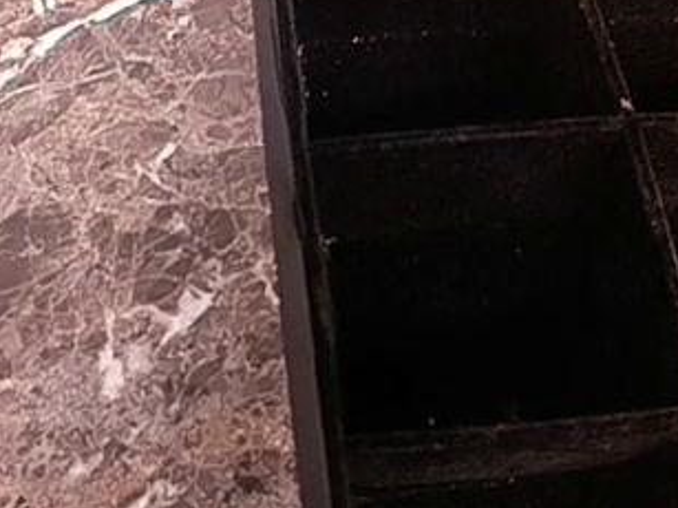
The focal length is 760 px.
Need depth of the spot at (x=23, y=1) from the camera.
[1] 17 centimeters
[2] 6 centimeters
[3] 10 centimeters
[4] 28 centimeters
4
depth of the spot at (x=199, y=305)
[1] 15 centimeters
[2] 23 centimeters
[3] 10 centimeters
2
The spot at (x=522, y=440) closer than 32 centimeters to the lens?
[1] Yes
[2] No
1
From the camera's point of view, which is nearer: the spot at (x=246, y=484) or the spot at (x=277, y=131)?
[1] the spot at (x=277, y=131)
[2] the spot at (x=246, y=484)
1
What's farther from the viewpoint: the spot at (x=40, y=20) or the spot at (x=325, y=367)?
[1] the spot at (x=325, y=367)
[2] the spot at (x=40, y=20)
2
